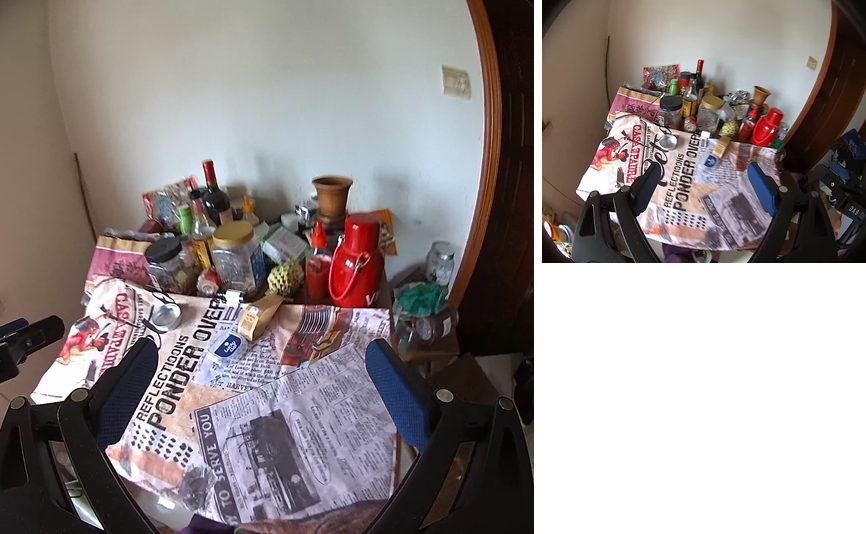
Give me the range from the camera to the printed tablecloth seen at (x=683, y=194).
A) 21.5 inches
B) 13.5 inches
B)
The shallow metal tin seen at (x=667, y=142) vs the point at (x=687, y=217): how much deeper into the scene is the first?
A) 7.3 inches
B) 5.1 inches
A)
How much distance lies between the shallow metal tin seen at (x=667, y=142) and the point at (x=635, y=38), point to point?
A) 9.3 inches
B) 27.1 inches
C) 13.3 inches
D) 19.0 inches
B)
quick q: the point at (x=639, y=35) under 10 inches from the cam?
A) No
B) Yes
A)
How far into the scene is the printed paper bag seen at (x=630, y=103), counting from the camera?
A) 13.1 inches
B) 19.9 inches
B)
What's the camera depth reading for the black-lidded jar seen at (x=670, y=112)?
A) 36.1 inches
B) 17.5 inches
B)
Depth of the point at (x=613, y=196) from the viewer?
A) 10.8 inches
B) 23.4 inches
C) 2.3 inches
D) 5.0 inches
C)
